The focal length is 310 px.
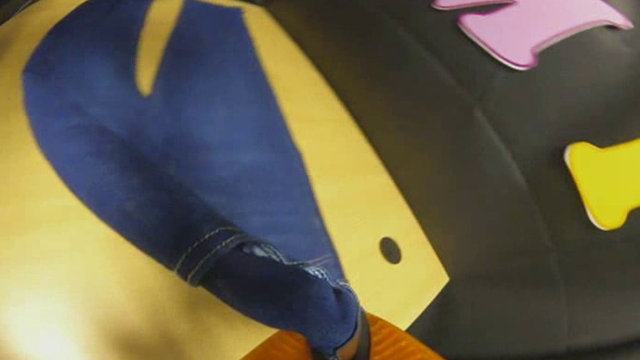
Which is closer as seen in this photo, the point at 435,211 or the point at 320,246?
the point at 320,246

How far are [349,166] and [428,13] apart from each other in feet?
1.014

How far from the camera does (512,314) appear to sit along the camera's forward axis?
1.169 ft

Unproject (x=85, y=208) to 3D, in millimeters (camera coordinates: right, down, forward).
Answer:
(-190, 20, 183)

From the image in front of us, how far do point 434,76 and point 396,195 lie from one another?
0.231m

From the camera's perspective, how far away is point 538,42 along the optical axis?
26.9 centimetres

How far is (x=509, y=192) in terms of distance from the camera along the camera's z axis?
0.352 m

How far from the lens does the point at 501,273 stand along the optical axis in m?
0.374

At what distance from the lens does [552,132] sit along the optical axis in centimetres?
29.2

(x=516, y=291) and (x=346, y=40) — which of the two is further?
(x=346, y=40)

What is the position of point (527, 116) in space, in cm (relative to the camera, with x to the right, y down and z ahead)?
(26.9, -10.3, 31.3)

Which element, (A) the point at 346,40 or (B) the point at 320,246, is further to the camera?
(A) the point at 346,40

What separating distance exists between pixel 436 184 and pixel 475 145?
9.8 cm

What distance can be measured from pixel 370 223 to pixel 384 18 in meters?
0.386

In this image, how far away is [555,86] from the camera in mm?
274

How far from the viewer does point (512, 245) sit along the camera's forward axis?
357 millimetres

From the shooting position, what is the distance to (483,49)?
329 mm

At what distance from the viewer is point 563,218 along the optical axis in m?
0.296

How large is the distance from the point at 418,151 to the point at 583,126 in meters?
0.263

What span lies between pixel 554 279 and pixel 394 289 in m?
0.249

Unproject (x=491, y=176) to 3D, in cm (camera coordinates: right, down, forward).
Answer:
(24.1, -1.0, 36.8)
